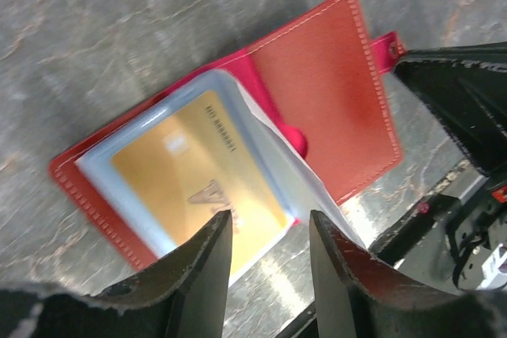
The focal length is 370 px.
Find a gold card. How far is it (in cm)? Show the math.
Pixel: (186, 166)
Opposite edges: (160, 224), (253, 158)
Apparent size = sqrt((253 - 160)^2 + (224 - 158)^2) = 114 px
Actual size: about 5.3 cm
Depth = focal length * actual size / apparent size = 370 * 5.3 / 114 = 17.2 cm
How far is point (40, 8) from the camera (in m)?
0.133
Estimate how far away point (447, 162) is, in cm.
29.1
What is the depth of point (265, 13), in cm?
18.0
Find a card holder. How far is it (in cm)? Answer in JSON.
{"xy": [310, 70], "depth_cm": 17.2}
